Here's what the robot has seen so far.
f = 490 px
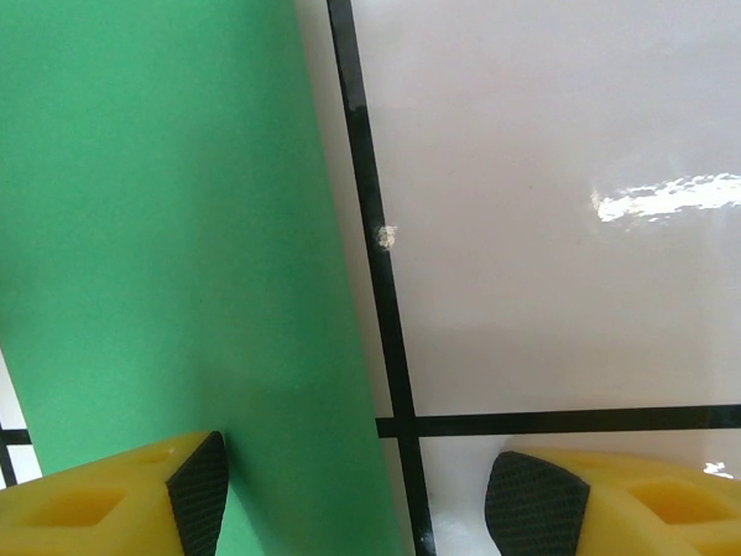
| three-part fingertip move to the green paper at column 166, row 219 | Left: 35 mm / up: 44 mm / forward: 10 mm |
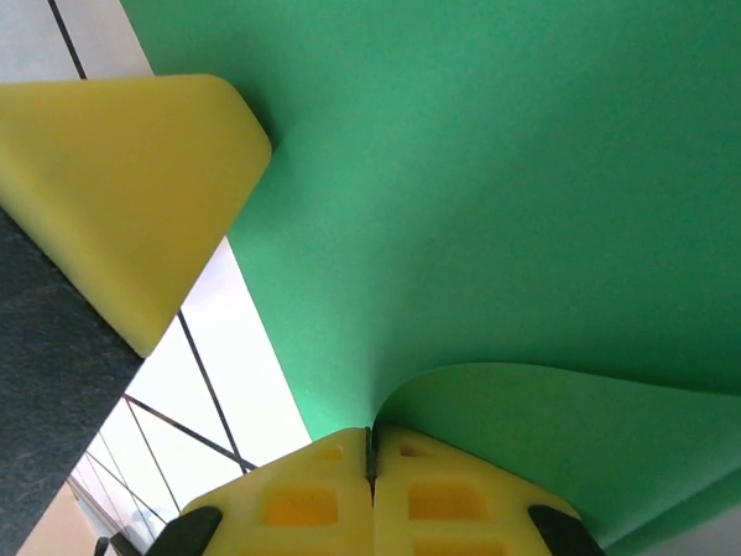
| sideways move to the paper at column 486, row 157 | Right: 13 mm |
